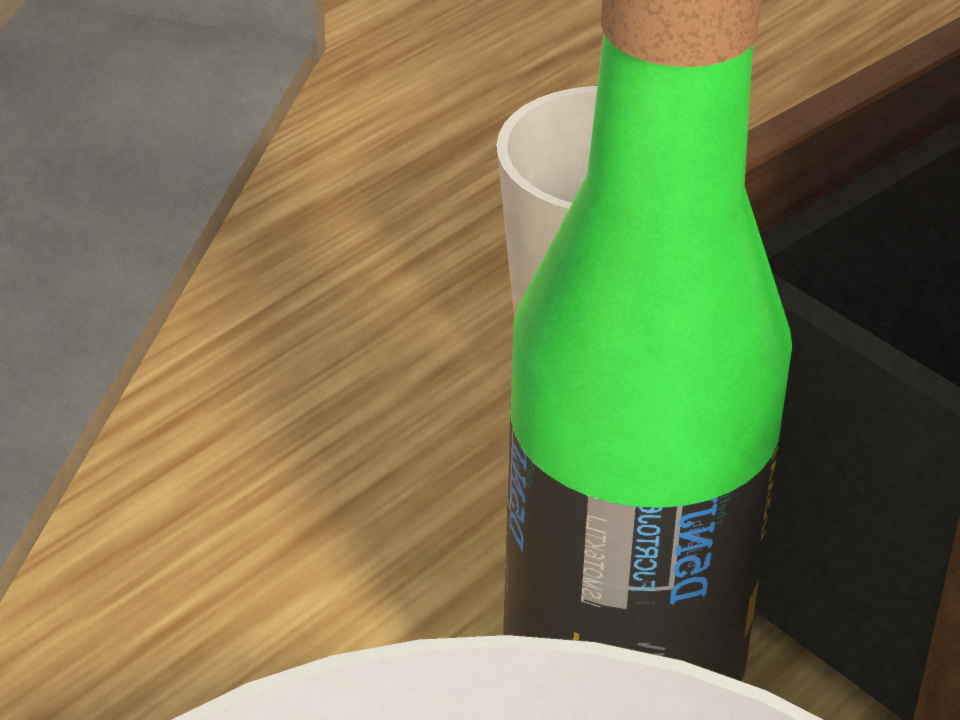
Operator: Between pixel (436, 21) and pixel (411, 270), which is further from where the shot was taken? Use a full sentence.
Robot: Of the two, pixel (411, 270) and pixel (436, 21), the farther is pixel (436, 21).
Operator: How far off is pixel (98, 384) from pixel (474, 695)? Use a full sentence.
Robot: The 3D distance between pixel (474, 695) and pixel (98, 384) comes to 24.9 centimetres.
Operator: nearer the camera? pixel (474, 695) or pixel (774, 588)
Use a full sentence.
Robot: In the depth comparison of pixel (474, 695) and pixel (774, 588), the closer one is pixel (474, 695).
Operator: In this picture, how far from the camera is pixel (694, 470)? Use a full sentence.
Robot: The range from the camera to pixel (694, 470) is 43.0 centimetres.
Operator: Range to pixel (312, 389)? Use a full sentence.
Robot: In this image, the depth of pixel (312, 389) is roughly 64.0 centimetres.
